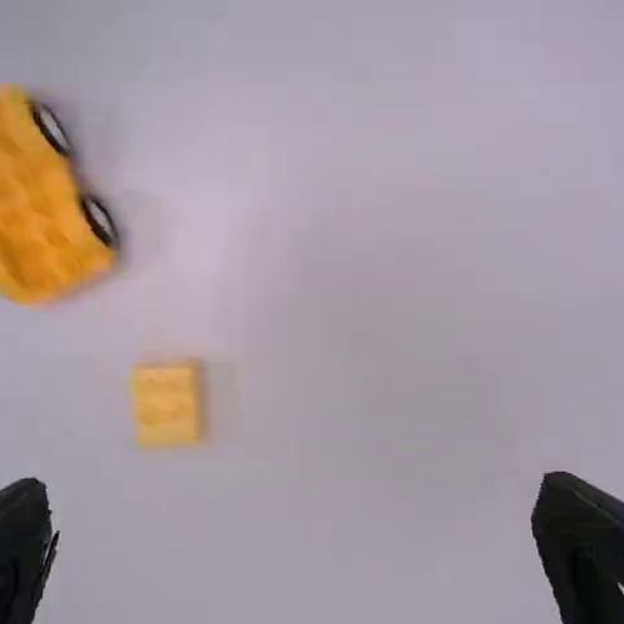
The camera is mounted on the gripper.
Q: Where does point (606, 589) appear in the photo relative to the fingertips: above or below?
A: below
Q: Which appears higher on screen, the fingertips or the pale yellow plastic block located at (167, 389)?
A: the pale yellow plastic block located at (167, 389)
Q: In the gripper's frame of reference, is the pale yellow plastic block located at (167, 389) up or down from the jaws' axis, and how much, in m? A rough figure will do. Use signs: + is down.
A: 0.07
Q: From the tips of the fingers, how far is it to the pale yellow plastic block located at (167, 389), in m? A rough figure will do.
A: 0.18
